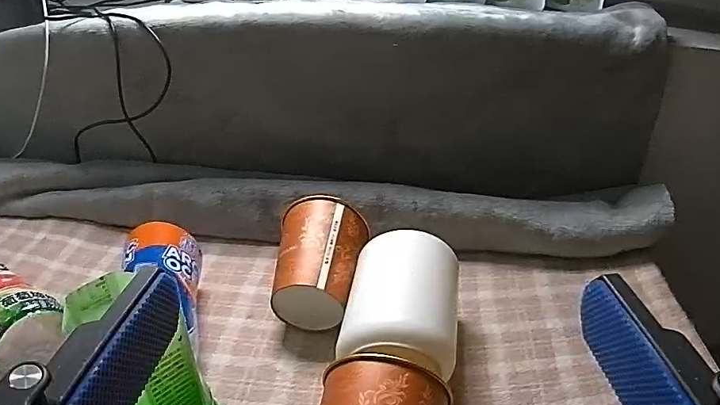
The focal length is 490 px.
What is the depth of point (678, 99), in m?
0.408
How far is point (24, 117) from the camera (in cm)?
45.4
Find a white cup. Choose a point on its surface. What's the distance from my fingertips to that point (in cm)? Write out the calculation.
Where the fingertips would meet: pixel (380, 271), depth ≈ 12.9 cm
White cup: pixel (402, 302), depth ≈ 27.2 cm
Ahead = object depth - fingertip depth = 27.2 - 12.9 = 14.3 cm
Right of the fingertips ≈ 1.4 cm
Down from the fingertips ≈ 6.0 cm
Straight-line distance = √(ahead² + right² + down²) = √(14.3² + 1.4² + 6.0²) = 15.6 cm
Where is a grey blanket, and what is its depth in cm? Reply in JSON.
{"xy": [225, 205], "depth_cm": 42.4}
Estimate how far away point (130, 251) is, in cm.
31.6
